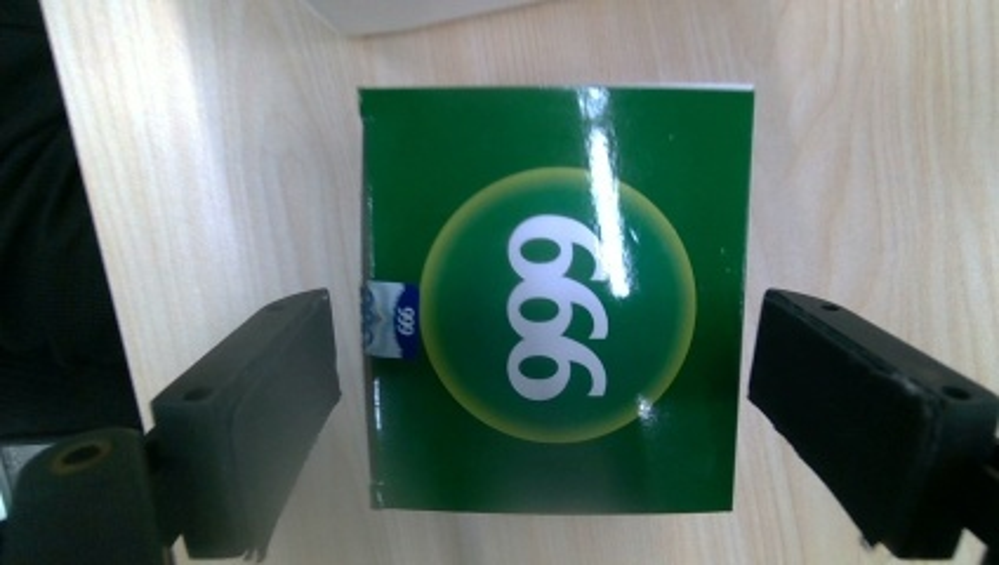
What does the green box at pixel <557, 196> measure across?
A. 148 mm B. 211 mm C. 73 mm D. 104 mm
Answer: C
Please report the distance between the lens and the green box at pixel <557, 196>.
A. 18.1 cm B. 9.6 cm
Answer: B
